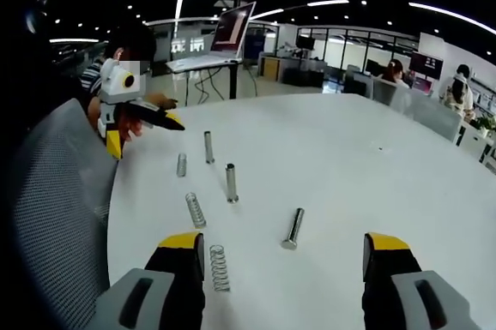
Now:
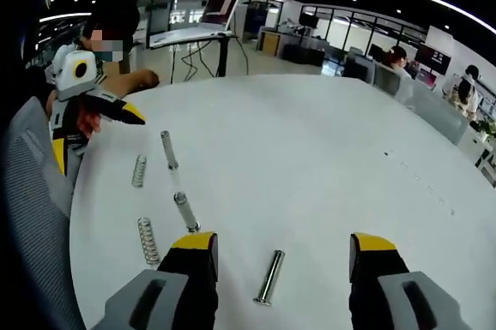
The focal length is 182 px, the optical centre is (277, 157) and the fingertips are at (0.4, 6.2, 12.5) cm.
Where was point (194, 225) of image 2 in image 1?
[234, 196]
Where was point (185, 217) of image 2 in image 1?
[227, 191]
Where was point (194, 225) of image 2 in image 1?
[234, 197]
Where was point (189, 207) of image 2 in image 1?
[234, 176]
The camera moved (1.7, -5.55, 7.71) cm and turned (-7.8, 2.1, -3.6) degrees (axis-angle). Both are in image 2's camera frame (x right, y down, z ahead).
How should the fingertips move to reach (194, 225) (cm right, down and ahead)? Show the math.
In image 1: (234, 196)
Lens distortion: too large to triangulate
Estimated depth ~ 16.5 cm
Right of the camera ~ -8.6 cm
Down from the camera ~ 7.0 cm
From the fingertips = (right, down, depth) - fingertips = (-8.6, 7.0, 16.5) - (0.4, 6.2, 12.5) = (-9.0, 0.8, 4.0) cm
Between the fingers? no
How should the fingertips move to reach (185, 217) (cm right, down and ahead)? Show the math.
In image 1: (227, 191)
Lens distortion: too large to triangulate
Estimated depth ~ 15.0 cm
Right of the camera ~ -8.7 cm
Down from the camera ~ 5.7 cm
From the fingertips = (right, down, depth) - fingertips = (-8.7, 5.7, 15.0) - (0.4, 6.2, 12.5) = (-9.1, -0.5, 2.5) cm
Between the fingers? no
